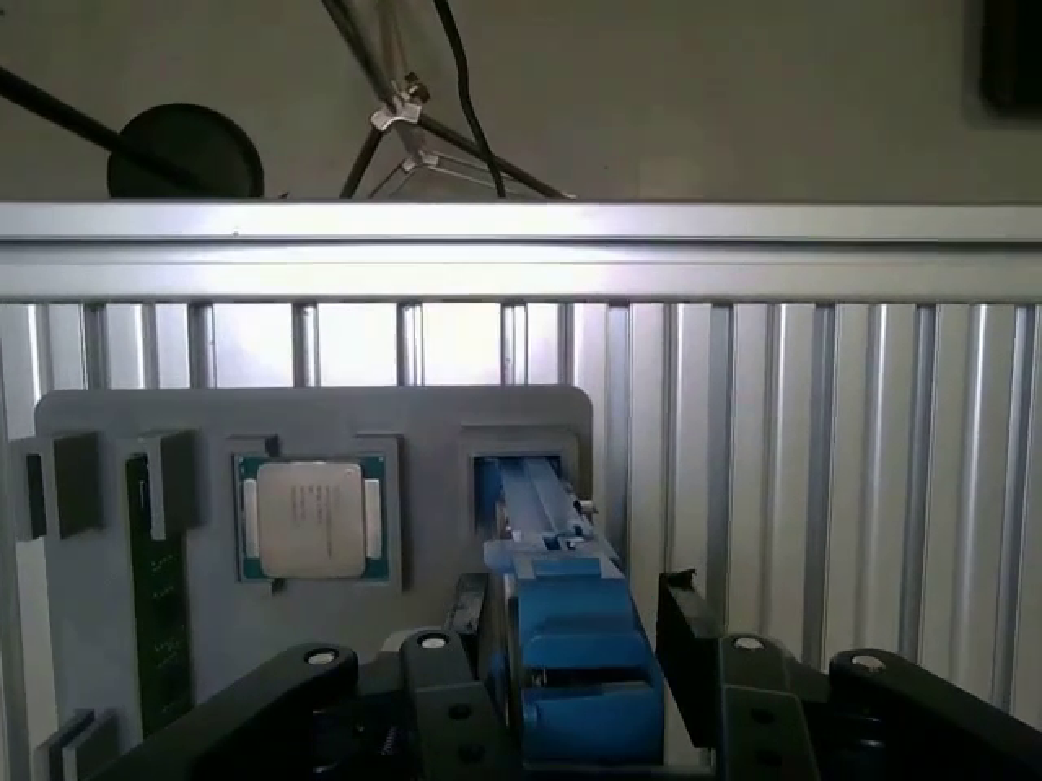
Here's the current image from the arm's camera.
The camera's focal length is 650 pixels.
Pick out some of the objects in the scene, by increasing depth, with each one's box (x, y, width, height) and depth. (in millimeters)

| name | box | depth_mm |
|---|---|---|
| green RAM module | [125, 456, 69, 281] | 225 |
| metal tripod stand | [322, 0, 246, 199] | 664 |
| black round base | [107, 104, 157, 95] | 975 |

